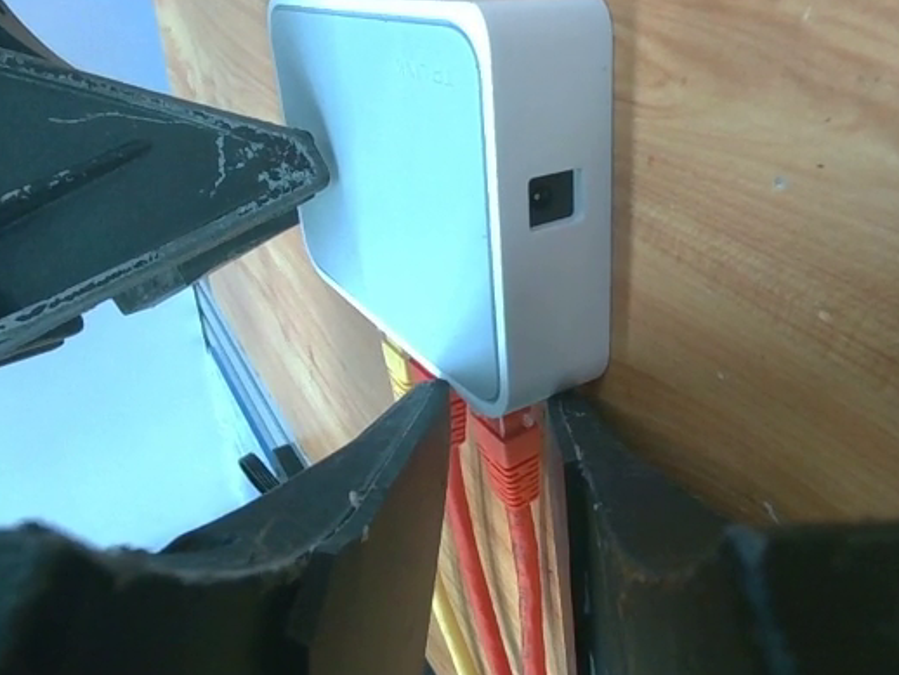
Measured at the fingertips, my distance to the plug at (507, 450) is 0.4 inches.
